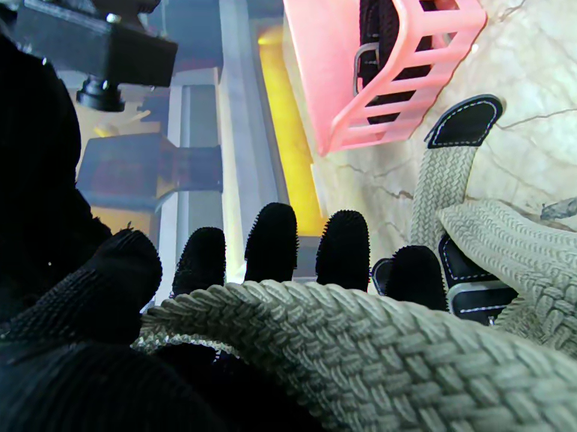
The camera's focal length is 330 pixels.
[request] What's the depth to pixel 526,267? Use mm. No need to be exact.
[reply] approximately 155 millimetres
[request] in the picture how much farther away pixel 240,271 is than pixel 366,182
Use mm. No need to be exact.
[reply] approximately 71 millimetres
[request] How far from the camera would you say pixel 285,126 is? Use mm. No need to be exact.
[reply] approximately 688 millimetres
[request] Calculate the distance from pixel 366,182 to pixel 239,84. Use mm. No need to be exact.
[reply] approximately 471 millimetres
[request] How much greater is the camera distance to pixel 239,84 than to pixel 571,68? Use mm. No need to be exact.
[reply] approximately 580 millimetres
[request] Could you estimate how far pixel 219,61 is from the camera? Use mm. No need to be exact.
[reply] approximately 786 millimetres
